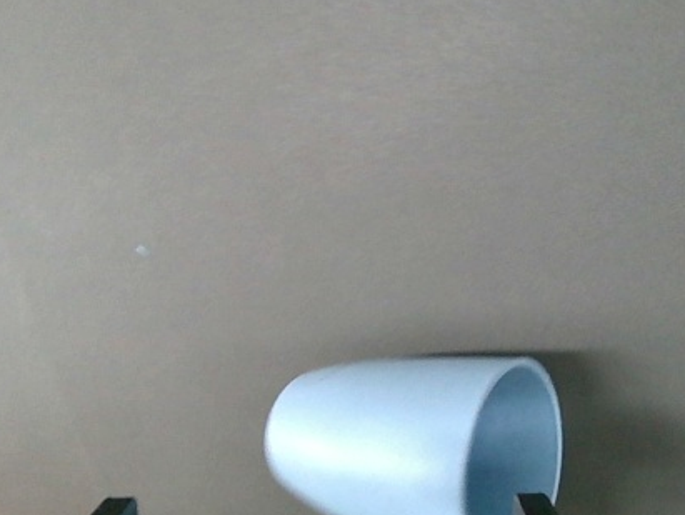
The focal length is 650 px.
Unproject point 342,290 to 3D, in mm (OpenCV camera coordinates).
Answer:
(0, 16, 302)

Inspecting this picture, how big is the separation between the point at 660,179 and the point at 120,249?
0.971 feet

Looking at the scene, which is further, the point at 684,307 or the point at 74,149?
the point at 74,149

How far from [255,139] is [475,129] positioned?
4.42 inches

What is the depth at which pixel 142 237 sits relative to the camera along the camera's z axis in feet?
1.228

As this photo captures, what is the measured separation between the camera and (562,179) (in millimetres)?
234

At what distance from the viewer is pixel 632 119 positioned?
21.6 cm

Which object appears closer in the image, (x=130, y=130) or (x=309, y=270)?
(x=309, y=270)

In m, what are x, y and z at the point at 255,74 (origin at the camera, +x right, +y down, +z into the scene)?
(-0.040, -0.084, 0.304)

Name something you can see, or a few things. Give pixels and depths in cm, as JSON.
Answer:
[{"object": "cup", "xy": [367, 445], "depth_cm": 22.5}]

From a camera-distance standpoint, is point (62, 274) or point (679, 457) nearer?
point (679, 457)

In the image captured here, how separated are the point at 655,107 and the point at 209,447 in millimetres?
300

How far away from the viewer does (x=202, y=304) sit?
359 mm

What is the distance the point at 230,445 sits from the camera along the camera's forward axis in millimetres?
372

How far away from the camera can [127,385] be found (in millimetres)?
416

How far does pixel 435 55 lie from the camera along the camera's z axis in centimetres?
25.2

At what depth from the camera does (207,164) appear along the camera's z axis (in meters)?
0.334

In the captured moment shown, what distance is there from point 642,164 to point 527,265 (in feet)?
0.183
